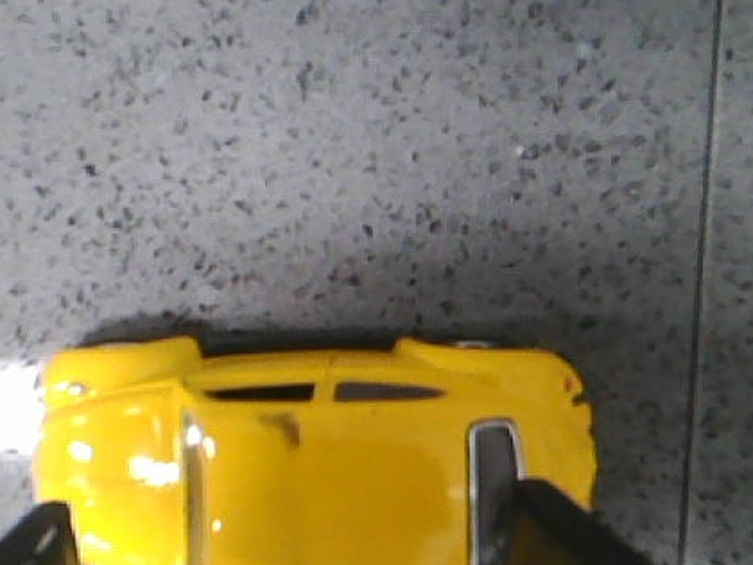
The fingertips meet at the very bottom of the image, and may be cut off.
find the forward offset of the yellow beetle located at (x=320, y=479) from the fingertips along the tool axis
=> That'd be 0.027 meters.
